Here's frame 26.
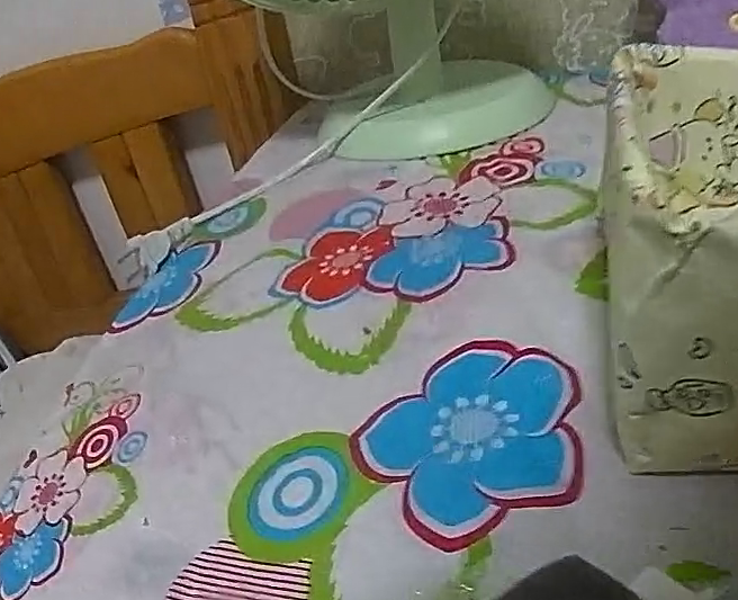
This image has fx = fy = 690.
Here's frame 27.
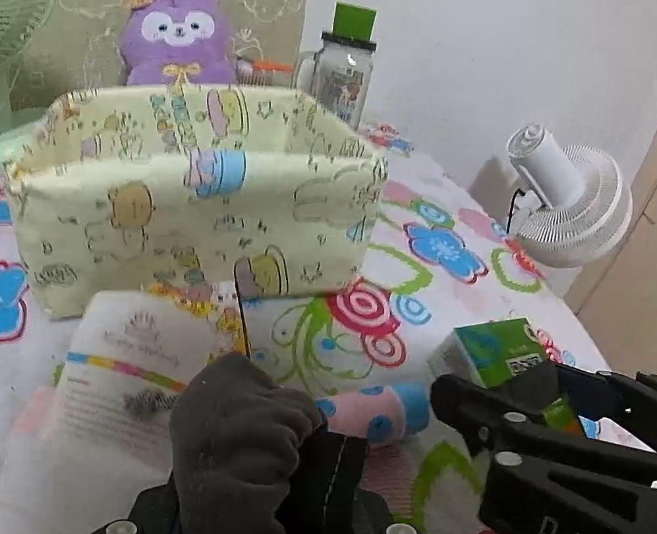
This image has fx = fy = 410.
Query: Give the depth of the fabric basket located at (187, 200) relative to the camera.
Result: 0.179m
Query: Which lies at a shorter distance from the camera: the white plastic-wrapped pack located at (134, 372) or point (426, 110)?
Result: the white plastic-wrapped pack located at (134, 372)
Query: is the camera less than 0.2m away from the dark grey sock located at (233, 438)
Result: yes
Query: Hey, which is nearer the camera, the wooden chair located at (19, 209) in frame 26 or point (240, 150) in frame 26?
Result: point (240, 150) in frame 26
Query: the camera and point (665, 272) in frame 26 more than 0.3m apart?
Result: no
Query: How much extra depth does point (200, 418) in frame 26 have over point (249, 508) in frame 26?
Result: 0.050m
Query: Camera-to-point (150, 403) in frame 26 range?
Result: 0.308m
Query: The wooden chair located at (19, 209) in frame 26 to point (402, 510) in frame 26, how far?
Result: 0.734m
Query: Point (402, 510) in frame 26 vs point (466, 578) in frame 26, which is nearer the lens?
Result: point (466, 578) in frame 26
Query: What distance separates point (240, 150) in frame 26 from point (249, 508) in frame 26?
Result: 0.477m
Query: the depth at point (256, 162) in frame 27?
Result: 0.186m
